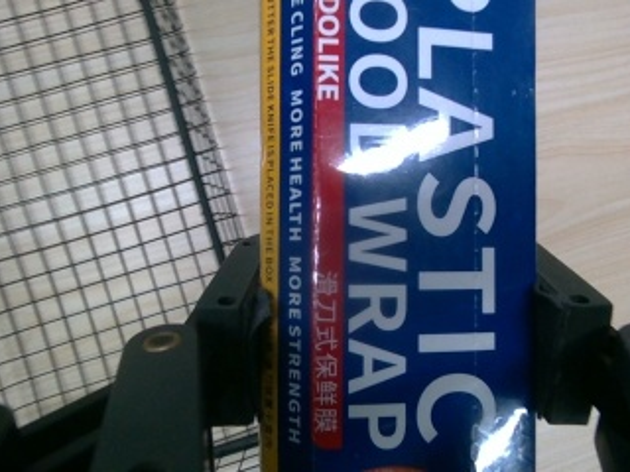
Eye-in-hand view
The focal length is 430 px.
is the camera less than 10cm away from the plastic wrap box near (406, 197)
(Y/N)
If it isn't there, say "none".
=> Y
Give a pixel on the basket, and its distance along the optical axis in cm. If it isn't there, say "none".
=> (62, 197), 23.4cm
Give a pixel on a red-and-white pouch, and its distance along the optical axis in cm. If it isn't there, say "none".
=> none
